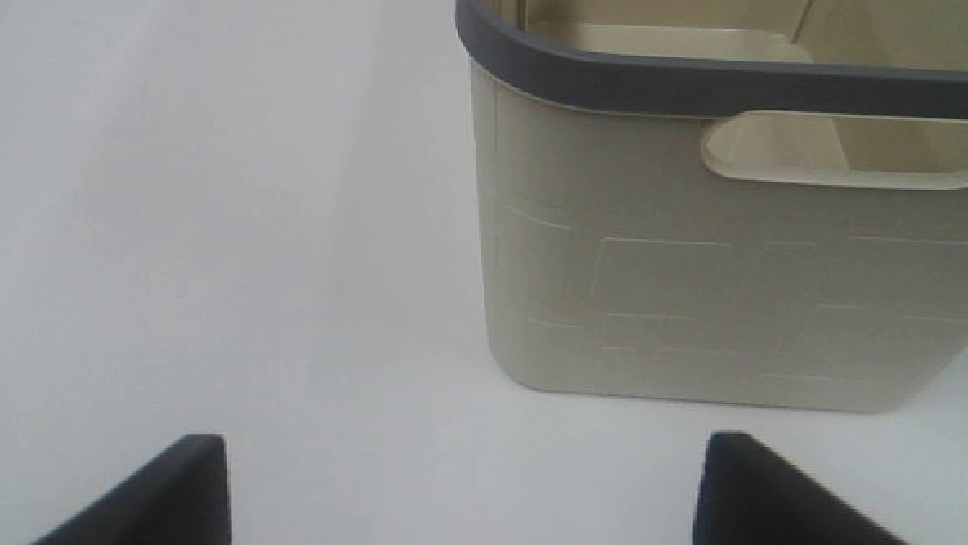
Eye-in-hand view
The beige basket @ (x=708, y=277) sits 31.6 cm from the camera.
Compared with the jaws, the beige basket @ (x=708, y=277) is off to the right.
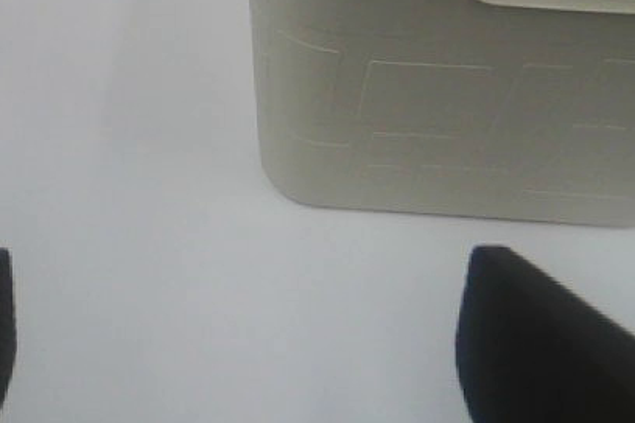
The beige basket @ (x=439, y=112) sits 32.6 cm from the camera.
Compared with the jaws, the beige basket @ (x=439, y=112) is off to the right.
